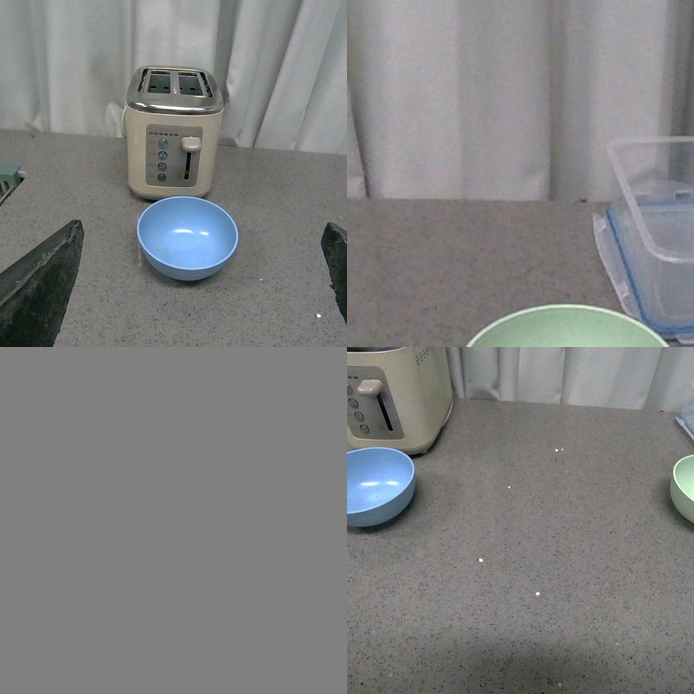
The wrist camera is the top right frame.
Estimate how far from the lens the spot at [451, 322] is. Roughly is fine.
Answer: 20in
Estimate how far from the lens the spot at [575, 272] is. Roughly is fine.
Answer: 23in
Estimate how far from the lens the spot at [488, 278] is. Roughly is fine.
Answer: 23in
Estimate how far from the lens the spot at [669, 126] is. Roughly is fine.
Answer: 26in
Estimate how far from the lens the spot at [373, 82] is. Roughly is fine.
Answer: 26in
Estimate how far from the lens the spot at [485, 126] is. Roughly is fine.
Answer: 26in
